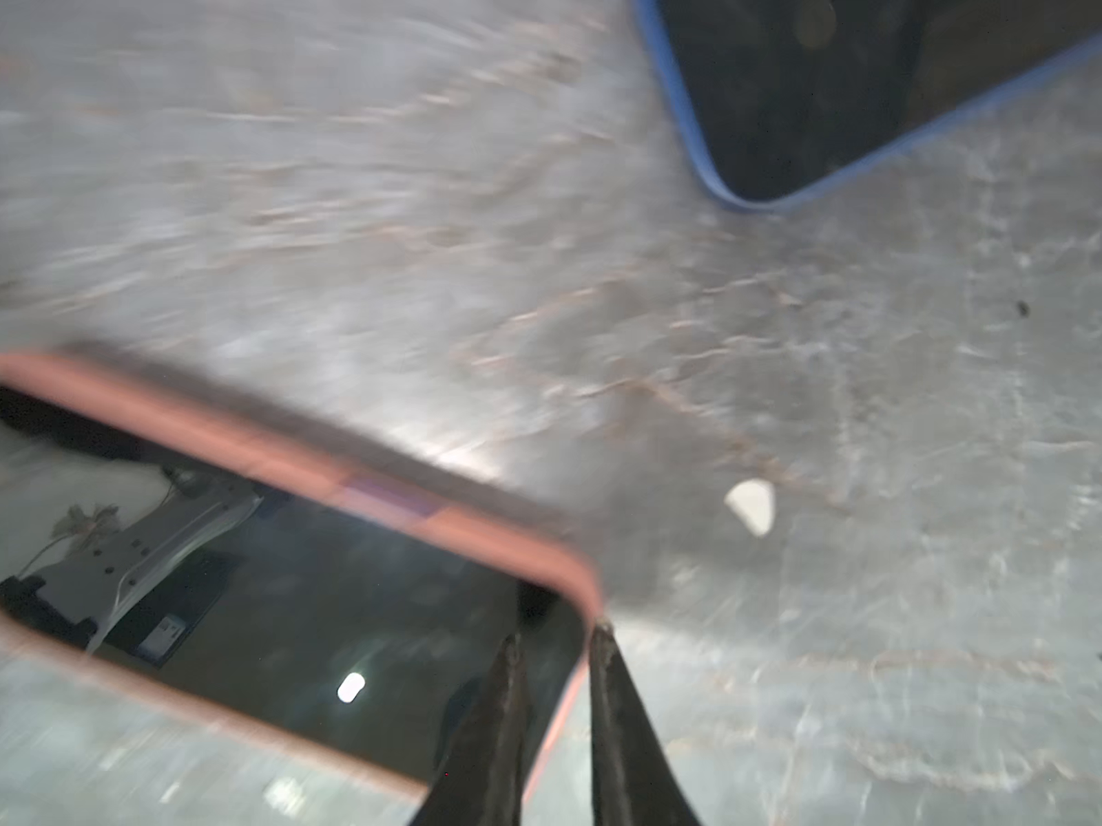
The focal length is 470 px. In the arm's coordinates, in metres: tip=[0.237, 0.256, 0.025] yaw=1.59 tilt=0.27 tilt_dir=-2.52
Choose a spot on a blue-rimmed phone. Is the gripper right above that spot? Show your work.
Blue-rimmed phone: pixel (806, 87)
Spot straight below the gripper: (559, 611)
Gap right in the image ≈ 0.041 m
Gap up in the image ≈ 0.098 m
Image right, in the arm's axes = (cos(yaw), sin(yaw)) = (cos(1.59), sin(1.59)) = (-0.019, 1.000)
Image up, in the arm's axes = (-sin(yaw), cos(yaw)) = (-1.000, -0.019)
Move = gap right * image right + gap up * image up = 0.041 * (-0.019, 1.000) + 0.098 * (-1.000, -0.019) = (-0.099, 0.039) m
Goal = tip + move = (0.237, 0.256) + (-0.099, 0.039) = (0.138, 0.295) m
Distance to move = sqrt((-0.099)^2 + 0.039^2) = 0.106 m
Lined up (within 0.02 m)? 0.106 >= 0.02, so no
